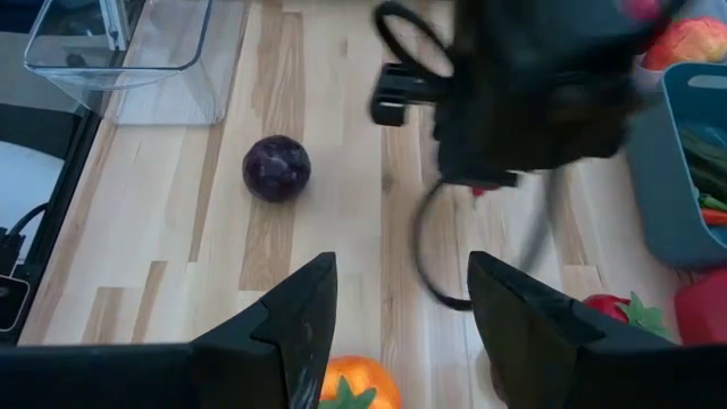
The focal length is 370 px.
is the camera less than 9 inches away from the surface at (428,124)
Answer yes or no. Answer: no
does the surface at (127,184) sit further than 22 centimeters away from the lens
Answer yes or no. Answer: yes
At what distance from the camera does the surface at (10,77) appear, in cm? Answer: 43.8 centimeters
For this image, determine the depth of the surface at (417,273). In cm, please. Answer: 35.3 centimeters
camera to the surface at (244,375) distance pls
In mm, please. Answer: 46 millimeters
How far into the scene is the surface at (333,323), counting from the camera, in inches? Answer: 3.8 inches
